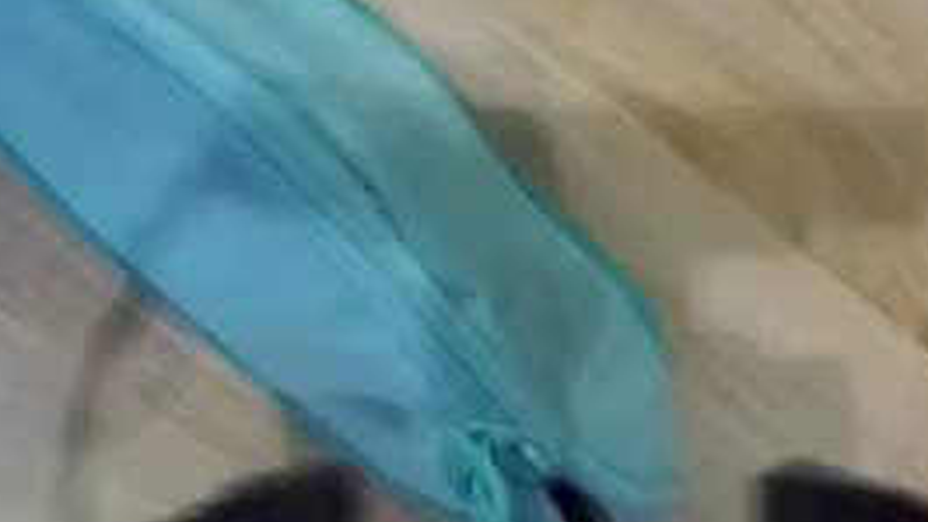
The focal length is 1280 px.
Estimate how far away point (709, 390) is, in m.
0.355
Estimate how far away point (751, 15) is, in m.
0.338
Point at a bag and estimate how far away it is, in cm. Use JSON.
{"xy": [218, 110], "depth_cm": 23.7}
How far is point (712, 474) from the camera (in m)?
0.360
